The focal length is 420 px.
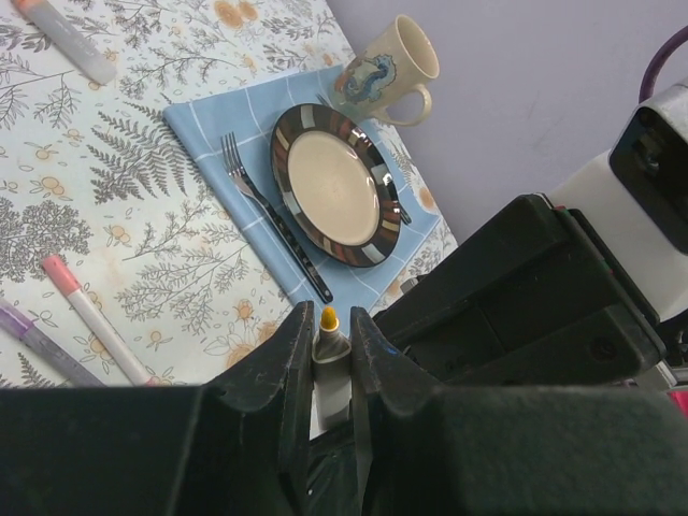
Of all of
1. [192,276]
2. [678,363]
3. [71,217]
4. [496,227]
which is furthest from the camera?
[192,276]

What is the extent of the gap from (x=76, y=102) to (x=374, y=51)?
36.5 centimetres

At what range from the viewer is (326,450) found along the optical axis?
15.6cm

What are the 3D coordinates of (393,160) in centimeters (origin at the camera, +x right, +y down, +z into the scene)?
(9.6, -16.5, 69.0)

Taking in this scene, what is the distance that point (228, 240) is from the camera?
1.391ft

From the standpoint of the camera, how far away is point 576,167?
0.652m

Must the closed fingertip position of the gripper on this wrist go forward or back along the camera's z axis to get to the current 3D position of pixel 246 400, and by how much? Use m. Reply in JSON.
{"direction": "back", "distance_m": 0.081}

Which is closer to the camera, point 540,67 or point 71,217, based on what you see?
point 71,217

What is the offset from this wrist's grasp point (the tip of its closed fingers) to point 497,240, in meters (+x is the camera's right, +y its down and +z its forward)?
(0.060, -0.026, 0.003)

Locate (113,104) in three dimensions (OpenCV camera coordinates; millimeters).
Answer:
(-203, -144, 382)

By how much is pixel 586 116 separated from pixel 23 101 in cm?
68.9

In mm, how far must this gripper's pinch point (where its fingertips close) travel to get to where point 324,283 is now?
337

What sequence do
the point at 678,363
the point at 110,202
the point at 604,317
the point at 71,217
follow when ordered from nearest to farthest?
the point at 604,317
the point at 678,363
the point at 71,217
the point at 110,202

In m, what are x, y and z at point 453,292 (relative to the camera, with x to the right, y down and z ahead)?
(0.044, 0.012, 0.159)

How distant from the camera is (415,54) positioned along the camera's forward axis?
582 millimetres

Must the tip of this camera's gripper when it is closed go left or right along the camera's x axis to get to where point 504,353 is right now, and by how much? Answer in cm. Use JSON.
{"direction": "right", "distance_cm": 6.7}

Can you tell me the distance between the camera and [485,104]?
685mm

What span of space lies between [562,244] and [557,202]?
2.2cm

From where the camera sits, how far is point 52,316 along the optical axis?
11.81 inches

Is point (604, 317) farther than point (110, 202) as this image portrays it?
No

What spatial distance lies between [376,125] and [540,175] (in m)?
0.280

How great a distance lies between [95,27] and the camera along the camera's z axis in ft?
1.289

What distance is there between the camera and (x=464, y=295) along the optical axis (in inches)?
6.19

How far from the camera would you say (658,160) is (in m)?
0.120

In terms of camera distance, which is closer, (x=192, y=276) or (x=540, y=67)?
(x=192, y=276)

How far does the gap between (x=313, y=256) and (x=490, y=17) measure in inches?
18.45

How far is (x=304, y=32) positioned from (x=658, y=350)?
0.641 m
